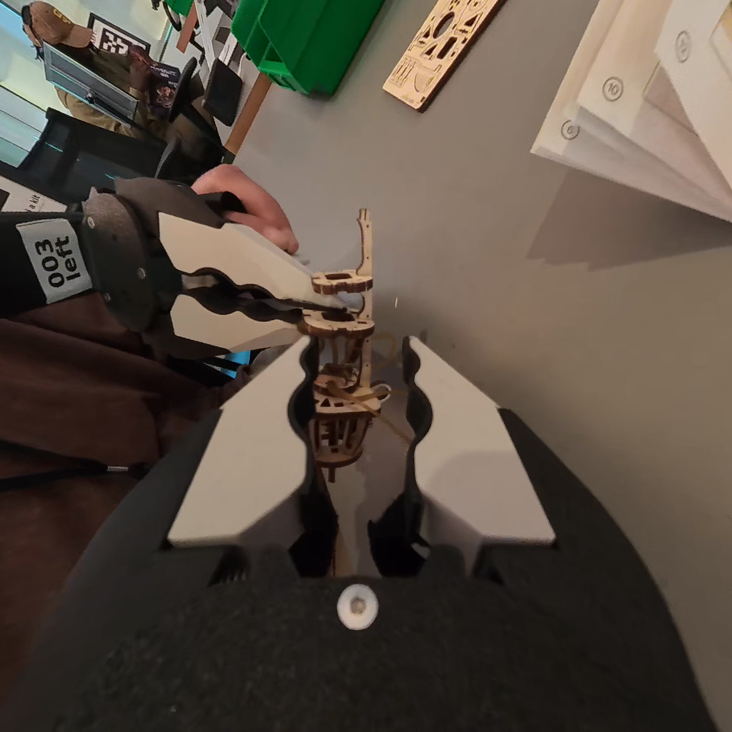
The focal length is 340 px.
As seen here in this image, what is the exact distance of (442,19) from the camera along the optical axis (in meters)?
0.296

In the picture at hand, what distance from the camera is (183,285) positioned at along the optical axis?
0.649 feet

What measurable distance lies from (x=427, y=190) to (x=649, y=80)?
6.48 inches

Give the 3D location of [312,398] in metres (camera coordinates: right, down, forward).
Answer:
(-0.017, 0.011, 0.109)

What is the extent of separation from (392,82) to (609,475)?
0.372m

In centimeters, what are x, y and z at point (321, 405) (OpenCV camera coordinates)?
(-1.8, 1.7, 14.0)

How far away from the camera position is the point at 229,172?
7.24 inches

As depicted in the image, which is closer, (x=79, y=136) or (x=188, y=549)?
(x=188, y=549)

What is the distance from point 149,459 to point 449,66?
42.8 cm

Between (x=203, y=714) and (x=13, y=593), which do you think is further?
(x=13, y=593)

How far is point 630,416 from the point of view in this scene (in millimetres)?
135

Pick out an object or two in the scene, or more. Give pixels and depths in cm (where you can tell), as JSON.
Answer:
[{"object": "person", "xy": [76, 58]}, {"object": "green bin", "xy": [311, 28], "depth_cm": 37.6}, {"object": "punched wooden sheet", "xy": [448, 36], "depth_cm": 28.1}]

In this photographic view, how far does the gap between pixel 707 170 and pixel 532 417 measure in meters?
0.105

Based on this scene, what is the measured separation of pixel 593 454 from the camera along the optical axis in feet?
0.458

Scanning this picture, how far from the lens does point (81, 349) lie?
0.337m

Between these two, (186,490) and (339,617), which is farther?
(186,490)

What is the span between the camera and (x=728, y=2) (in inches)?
3.49

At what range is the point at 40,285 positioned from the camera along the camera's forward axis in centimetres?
17.1
